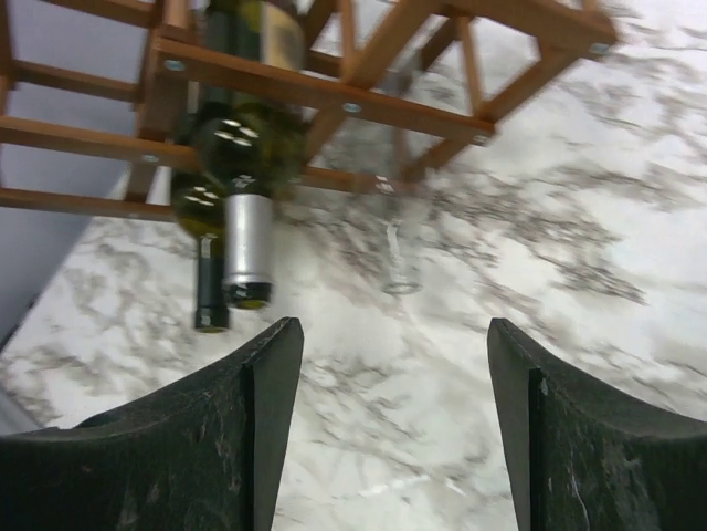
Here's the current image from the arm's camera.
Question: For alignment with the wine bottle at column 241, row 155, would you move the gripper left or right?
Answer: Left

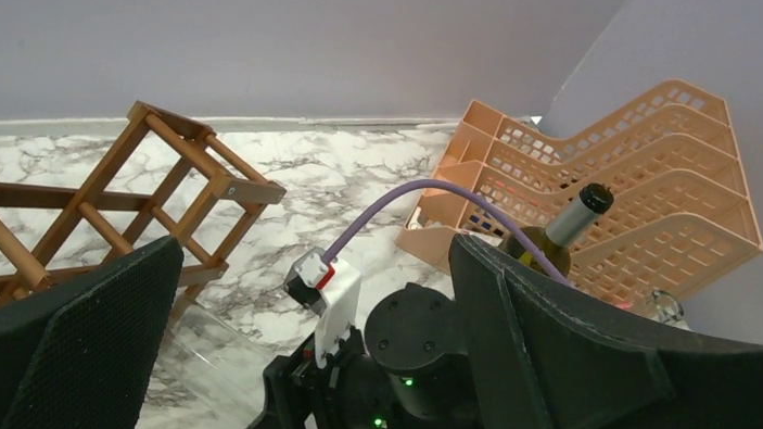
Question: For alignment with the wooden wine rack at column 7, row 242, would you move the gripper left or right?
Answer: Left

